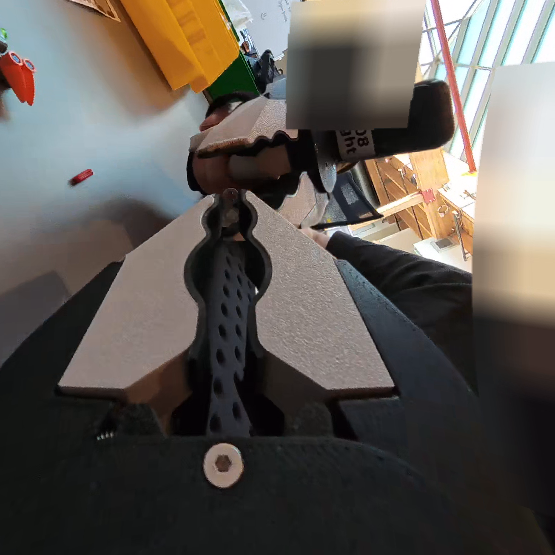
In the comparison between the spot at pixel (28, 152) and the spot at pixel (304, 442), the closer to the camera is the spot at pixel (304, 442).
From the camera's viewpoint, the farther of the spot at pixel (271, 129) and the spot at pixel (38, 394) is the spot at pixel (271, 129).
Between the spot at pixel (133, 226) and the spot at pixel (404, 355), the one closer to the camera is the spot at pixel (404, 355).
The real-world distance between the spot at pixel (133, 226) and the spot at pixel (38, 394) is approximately 6.8 in.
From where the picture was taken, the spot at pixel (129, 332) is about 2.9 in away.
